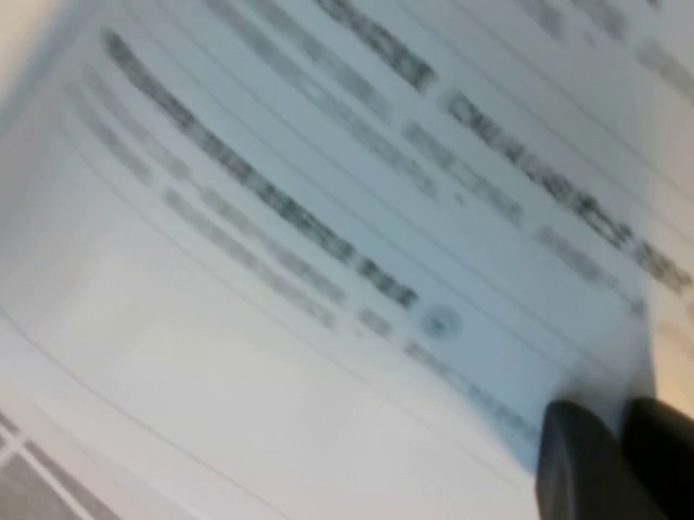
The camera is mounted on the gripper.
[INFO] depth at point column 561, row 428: 4.1 in
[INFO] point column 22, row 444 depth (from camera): 6.7 in
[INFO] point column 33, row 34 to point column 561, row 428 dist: 5.1 in
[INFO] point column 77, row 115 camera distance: 5.4 in
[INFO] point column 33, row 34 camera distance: 5.5 in
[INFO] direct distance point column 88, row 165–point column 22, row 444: 3.2 in
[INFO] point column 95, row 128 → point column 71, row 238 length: 0.9 in
